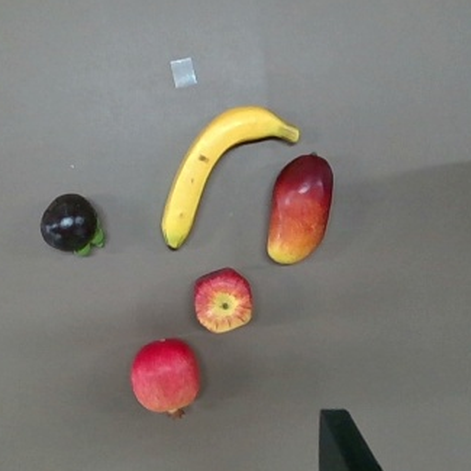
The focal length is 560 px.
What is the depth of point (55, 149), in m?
0.638
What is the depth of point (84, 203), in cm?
61.0
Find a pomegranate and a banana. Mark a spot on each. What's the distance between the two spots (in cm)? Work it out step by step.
Pomegranate: pixel (164, 371), depth ≈ 59.6 cm
Banana: pixel (241, 125), depth ≈ 60.5 cm
Offset across the image ≈ 27.5 cm
Depth offset = 60.5 − 59.6 = 0.9 cm
Distance = √(offset across the image² + depth offset²) = √(27.5² + 0.9²) = 27.5 cm
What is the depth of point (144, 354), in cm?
61.2
